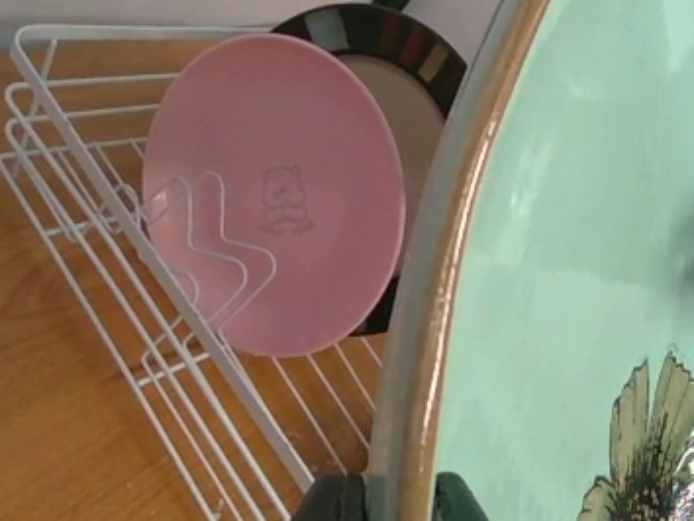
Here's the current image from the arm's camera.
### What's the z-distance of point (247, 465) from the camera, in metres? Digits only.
0.479

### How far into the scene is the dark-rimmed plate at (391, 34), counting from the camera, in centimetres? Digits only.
49.5

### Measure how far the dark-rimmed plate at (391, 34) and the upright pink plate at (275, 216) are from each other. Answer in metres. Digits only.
0.141

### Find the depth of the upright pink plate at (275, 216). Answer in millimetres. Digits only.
486

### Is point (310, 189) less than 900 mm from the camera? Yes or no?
Yes.

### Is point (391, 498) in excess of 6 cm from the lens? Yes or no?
Yes.

